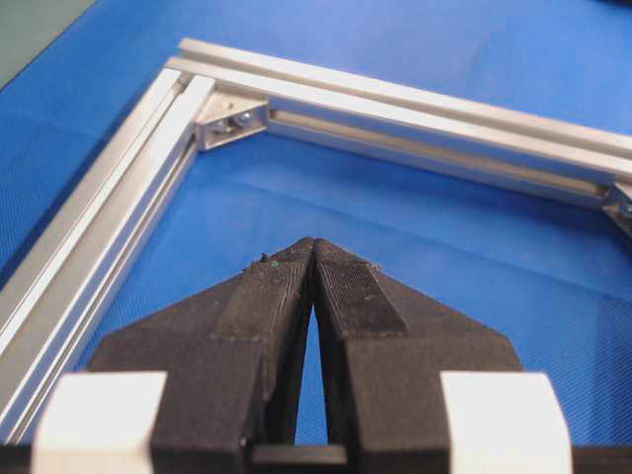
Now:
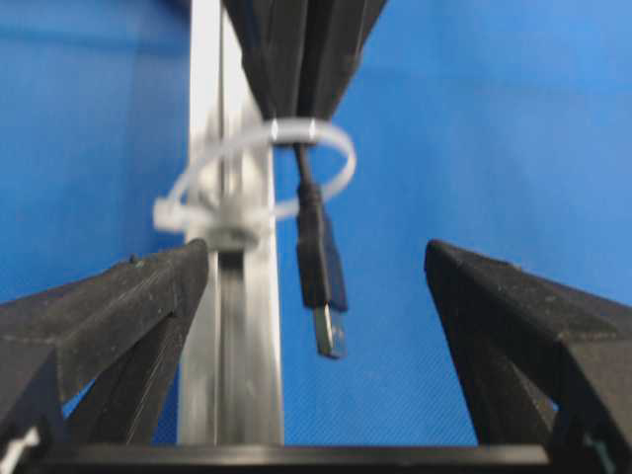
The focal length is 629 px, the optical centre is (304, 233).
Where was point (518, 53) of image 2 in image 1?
out of view
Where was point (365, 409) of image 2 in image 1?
out of view
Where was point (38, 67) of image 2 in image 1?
[524, 304]
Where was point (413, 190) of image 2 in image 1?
out of view
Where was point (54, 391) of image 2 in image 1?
on the gripper
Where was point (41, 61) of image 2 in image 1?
[526, 299]
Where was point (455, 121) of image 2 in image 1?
out of view
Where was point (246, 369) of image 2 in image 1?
out of view
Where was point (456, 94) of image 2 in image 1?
out of view
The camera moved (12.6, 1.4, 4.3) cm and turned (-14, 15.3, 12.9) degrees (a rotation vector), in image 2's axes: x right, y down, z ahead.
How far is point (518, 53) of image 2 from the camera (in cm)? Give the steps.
Match in image 1: out of view, so can't triangulate
Estimated depth ≈ 30.2 cm
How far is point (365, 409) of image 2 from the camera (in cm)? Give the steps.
Match in image 1: out of view, so can't triangulate
Estimated depth ≈ 20.8 cm
